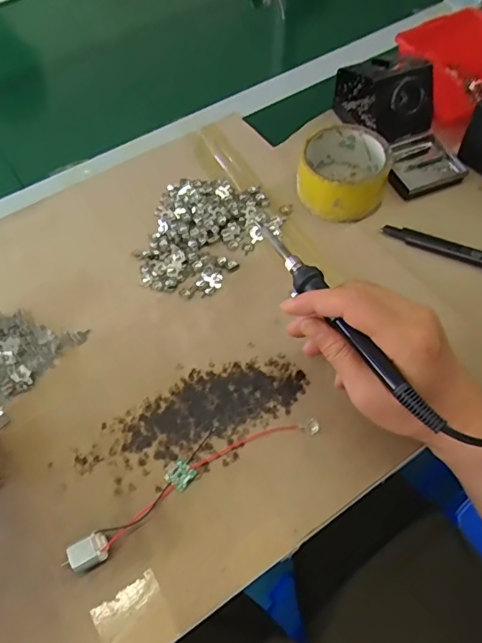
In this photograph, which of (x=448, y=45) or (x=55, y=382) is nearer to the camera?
(x=55, y=382)

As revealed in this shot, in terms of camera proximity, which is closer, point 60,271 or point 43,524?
point 43,524

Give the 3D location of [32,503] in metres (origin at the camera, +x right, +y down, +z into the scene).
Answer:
(-0.150, 0.131, 0.351)

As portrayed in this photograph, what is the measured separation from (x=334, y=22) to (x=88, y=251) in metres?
1.387

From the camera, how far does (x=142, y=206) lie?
0.490 metres

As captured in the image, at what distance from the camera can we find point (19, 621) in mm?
313

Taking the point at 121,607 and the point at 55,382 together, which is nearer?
the point at 121,607

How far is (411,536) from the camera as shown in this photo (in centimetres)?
51.4

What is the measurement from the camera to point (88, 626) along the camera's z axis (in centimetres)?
31.5

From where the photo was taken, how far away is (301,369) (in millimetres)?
399

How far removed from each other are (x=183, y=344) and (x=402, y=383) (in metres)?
0.185

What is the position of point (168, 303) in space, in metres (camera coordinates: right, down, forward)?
(-0.064, -0.016, 0.431)

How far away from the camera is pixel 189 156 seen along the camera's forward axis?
0.517m

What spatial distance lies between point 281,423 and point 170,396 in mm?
90

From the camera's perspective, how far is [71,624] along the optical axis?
12.39 inches

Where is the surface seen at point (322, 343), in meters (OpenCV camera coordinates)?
(0.057, 0.015, 0.340)

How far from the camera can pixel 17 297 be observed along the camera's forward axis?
17.17 inches

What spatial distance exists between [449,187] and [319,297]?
26.7 centimetres

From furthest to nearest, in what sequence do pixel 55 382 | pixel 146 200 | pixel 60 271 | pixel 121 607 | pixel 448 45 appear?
pixel 448 45, pixel 146 200, pixel 60 271, pixel 55 382, pixel 121 607

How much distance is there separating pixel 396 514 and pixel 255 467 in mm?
245

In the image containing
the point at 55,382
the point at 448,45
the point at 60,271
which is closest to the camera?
the point at 55,382

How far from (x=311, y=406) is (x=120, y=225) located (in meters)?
0.255

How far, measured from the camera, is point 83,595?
323 mm
